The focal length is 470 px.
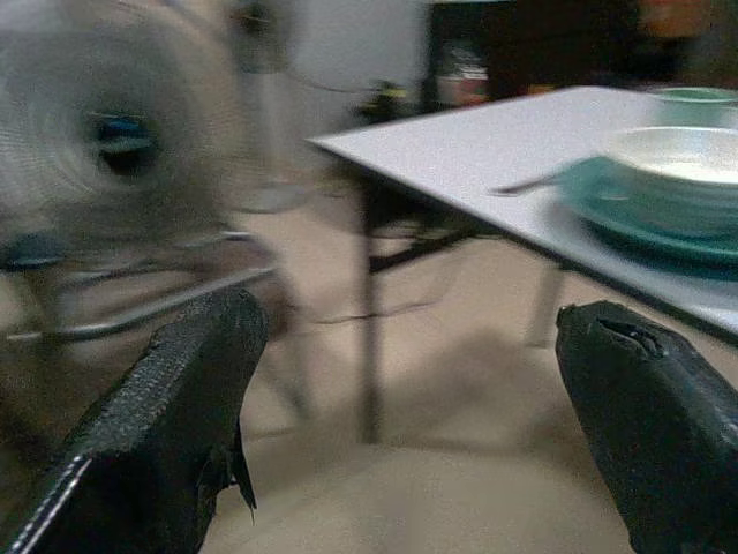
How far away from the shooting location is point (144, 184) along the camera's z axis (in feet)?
2.345

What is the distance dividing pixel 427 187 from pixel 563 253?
0.179 m

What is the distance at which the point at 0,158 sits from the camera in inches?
25.10

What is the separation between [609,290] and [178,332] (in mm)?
337

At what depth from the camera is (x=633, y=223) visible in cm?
36.2

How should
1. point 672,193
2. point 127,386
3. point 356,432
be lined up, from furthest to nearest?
point 356,432 → point 672,193 → point 127,386

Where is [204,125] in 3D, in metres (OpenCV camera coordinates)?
(-0.259, -0.238, 0.721)

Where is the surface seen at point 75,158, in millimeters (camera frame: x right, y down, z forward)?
(-422, -172, 662)

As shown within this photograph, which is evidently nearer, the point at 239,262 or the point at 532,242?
the point at 532,242

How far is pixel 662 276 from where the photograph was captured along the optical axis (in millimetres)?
334

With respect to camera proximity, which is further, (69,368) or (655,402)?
(69,368)

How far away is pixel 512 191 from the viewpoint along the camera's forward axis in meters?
0.473

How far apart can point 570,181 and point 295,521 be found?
29.44 inches

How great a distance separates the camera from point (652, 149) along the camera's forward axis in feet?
1.293

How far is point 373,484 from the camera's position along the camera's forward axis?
0.887 m

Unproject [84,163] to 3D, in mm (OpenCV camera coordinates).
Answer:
(-413, -167, 669)

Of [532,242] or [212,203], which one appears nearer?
[532,242]

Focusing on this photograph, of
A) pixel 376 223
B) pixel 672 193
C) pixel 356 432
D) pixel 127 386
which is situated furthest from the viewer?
pixel 356 432

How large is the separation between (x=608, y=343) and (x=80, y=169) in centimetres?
76.7

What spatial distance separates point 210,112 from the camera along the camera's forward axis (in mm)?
715

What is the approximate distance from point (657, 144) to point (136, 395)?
0.446 metres

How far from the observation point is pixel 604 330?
0.270 ft

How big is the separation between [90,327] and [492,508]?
75.3 cm
